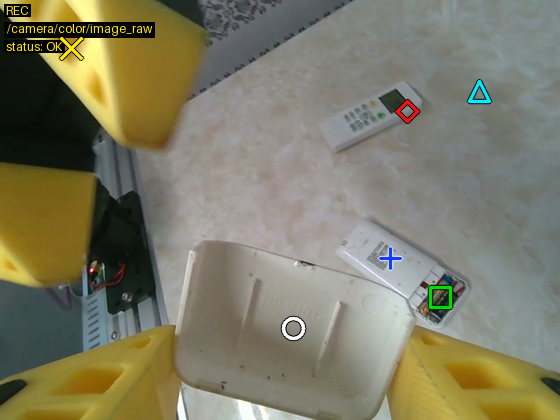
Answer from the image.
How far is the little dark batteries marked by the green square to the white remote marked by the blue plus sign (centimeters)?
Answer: about 5.8 cm
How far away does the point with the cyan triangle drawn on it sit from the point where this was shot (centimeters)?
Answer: about 43.3 cm
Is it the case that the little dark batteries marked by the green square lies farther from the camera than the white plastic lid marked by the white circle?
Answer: yes
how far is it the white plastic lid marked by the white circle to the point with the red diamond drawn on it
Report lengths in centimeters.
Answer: about 42.0 cm
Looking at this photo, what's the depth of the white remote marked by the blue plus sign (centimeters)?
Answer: about 34.9 cm
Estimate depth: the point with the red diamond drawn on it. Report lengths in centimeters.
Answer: about 43.9 cm
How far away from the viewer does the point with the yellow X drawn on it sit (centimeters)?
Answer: about 8.1 cm
